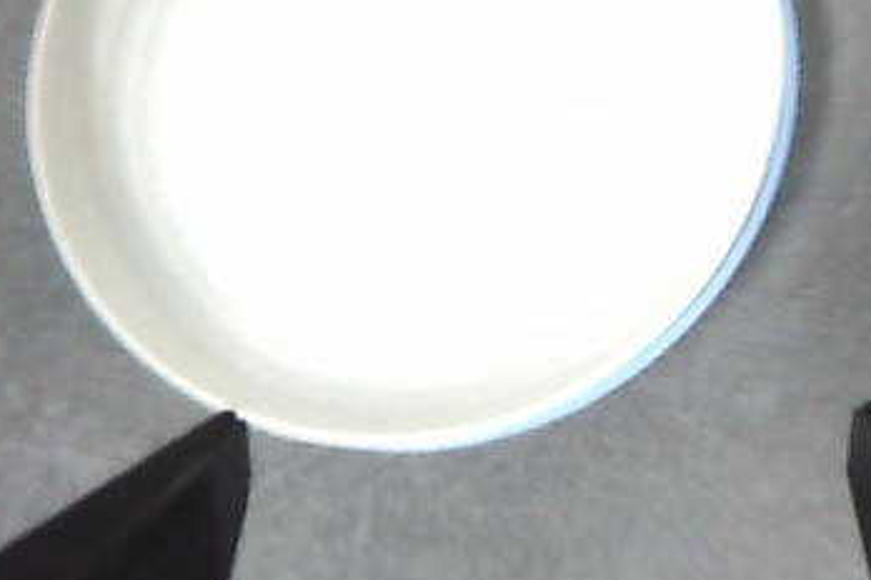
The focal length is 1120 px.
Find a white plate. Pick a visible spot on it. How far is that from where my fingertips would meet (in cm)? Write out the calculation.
Where the fingertips would meet: pixel (557, 444), depth ≈ 12.3 cm
White plate: pixel (406, 78), depth ≈ 33.2 cm
Ahead = object depth - fingertip depth = 33.2 - 12.3 = 20.9 cm
Right of the fingertips ≈ -4.3 cm
Down from the fingertips ≈ -5.8 cm
Straight-line distance = √(ahead² + right² + down²) = √(20.9² + (-4.3)² + (-5.8)²) = 22.1 cm
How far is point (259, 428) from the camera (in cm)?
31.6
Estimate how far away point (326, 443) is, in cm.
28.5
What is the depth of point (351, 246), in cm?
32.0
